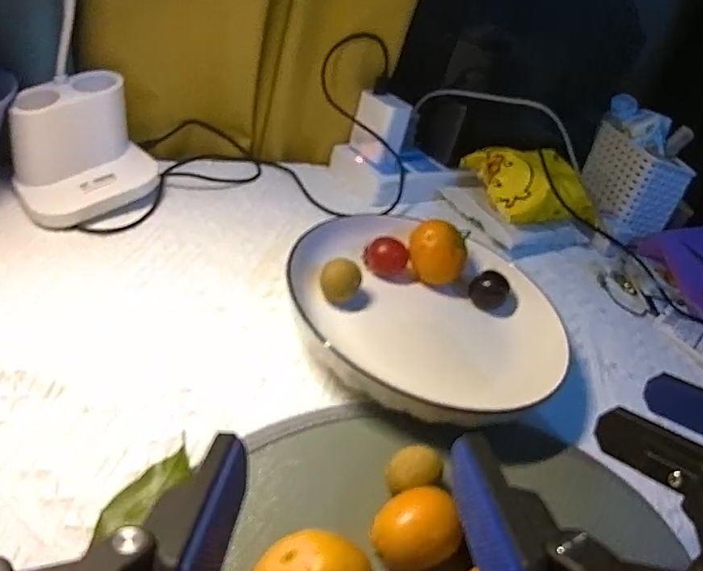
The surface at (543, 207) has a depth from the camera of 41.3 cm.
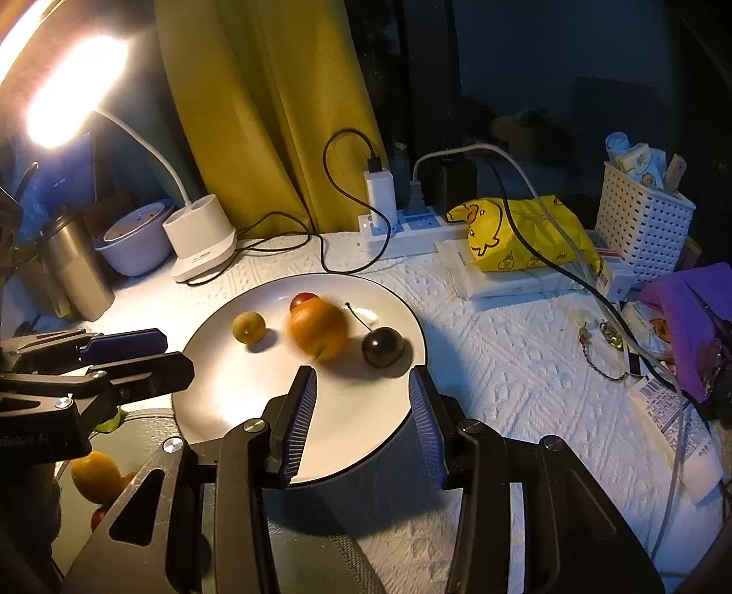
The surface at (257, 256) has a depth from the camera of 34.6 cm.
